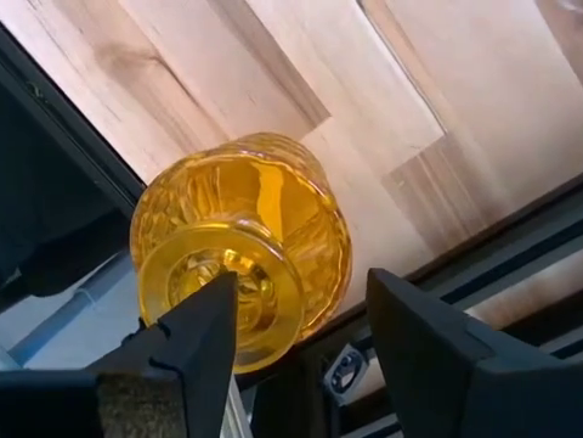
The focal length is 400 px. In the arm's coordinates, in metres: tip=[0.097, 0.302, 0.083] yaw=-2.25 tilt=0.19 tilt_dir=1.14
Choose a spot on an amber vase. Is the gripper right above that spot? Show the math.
Amber vase: pixel (241, 245)
Going straight down, the gripper lands at: (304, 287)
Error right in the picture ≈ -0.016 m
Error up in the picture ≈ 0.015 m
Picture right, in the arm's axes = (cos(yaw), sin(yaw)) = (cos(-2.25), sin(-2.25)) = (-0.628, -0.778)
Picture up, in the arm's axes = (-sin(yaw), cos(yaw)) = (0.778, -0.628)
Move = error right × picture right + error up × picture up = -0.016 × (-0.628, -0.778) + 0.015 × (0.778, -0.628) = (0.022, 0.003) m
Target = tip + move = (0.097, 0.302) + (0.022, 0.003) = (0.119, 0.305) m
Length of the move = √(0.022² + 0.003²) = 0.022 m
Lined up (within 0.02 m)? 0.022 ≥ 0.02, so no
